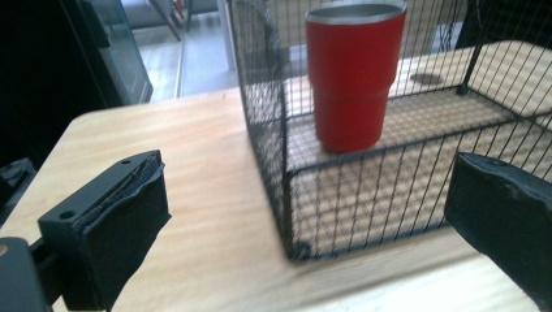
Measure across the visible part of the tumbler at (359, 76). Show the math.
Actual size ≈ 7.6 cm
Endpoints: (309, 76), (395, 76)
Apparent size = 395 − 309 = 86 px
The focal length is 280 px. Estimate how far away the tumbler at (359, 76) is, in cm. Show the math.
Distance from the camera = focal length × actual size ÷ apparent size = 280 × 7.6 ÷ 86 = 24.7 cm
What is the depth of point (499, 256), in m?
0.07
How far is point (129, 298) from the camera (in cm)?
20.7
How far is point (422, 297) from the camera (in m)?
0.19
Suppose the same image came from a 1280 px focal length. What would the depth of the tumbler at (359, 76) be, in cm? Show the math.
Distance from the camera = focal length × actual size ÷ apparent size = 1280 × 7.6 ÷ 86 = 113.1 cm
